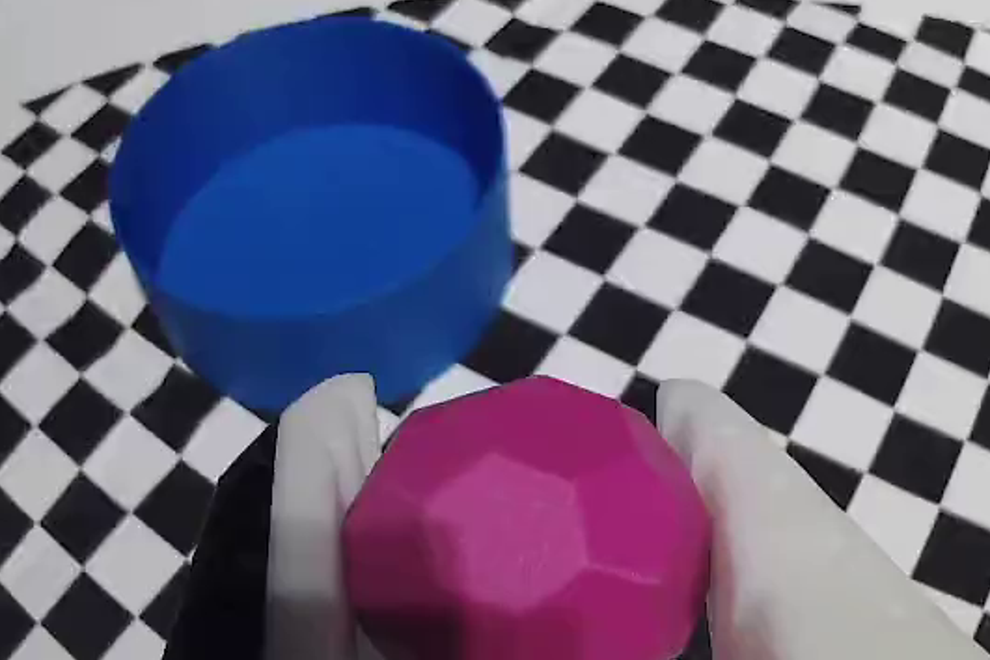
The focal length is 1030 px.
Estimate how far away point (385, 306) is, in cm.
21.3
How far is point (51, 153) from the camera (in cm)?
30.1
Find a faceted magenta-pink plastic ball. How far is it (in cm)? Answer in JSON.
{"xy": [528, 522], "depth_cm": 8.1}
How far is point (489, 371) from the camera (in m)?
0.24
